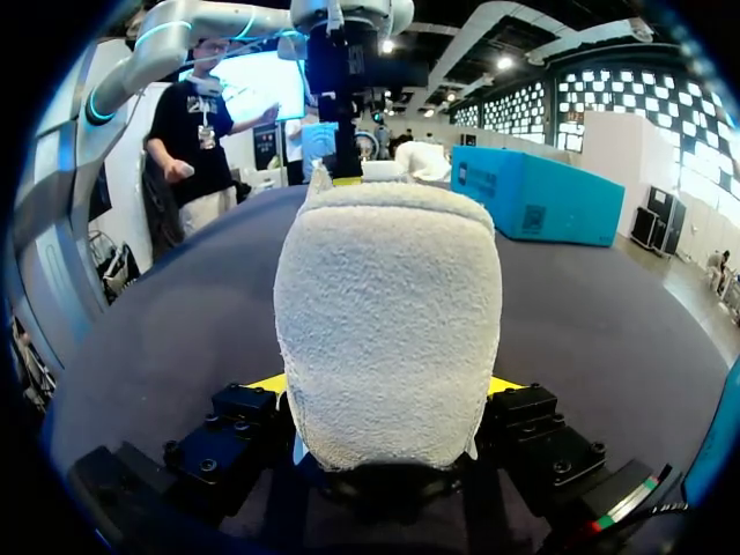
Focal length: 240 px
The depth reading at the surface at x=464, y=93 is 5.36 m.
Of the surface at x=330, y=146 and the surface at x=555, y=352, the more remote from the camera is the surface at x=330, y=146.
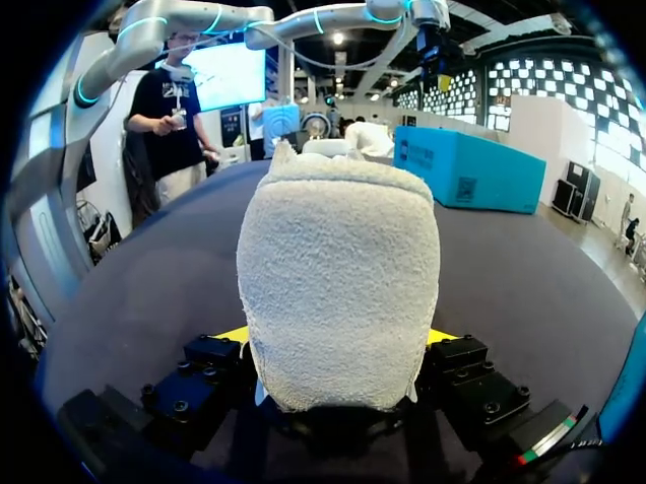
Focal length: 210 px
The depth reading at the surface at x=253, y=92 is 1.44 m.
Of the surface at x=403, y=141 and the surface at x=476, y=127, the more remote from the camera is the surface at x=476, y=127.
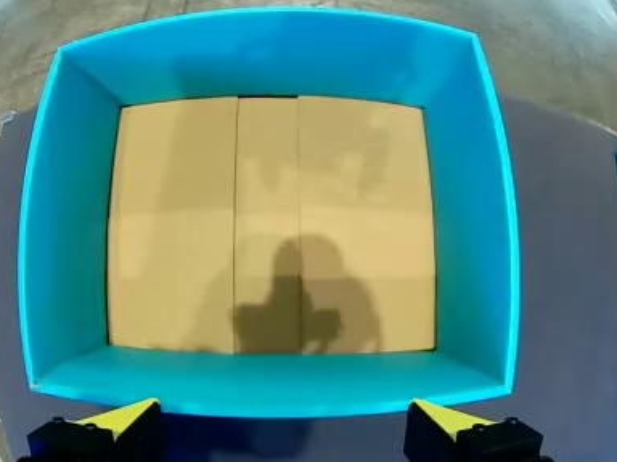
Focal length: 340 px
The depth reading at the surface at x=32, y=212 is 0.20 m.
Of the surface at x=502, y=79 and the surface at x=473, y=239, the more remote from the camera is the surface at x=502, y=79.
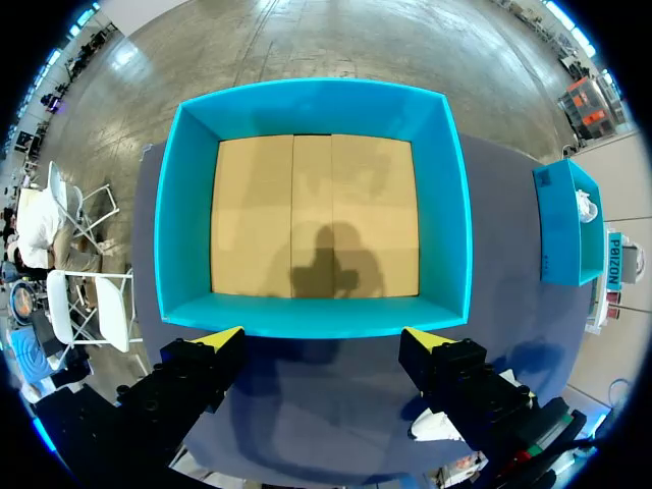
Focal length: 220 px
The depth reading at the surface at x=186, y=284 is 0.26 m.
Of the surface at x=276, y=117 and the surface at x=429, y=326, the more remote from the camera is the surface at x=276, y=117.
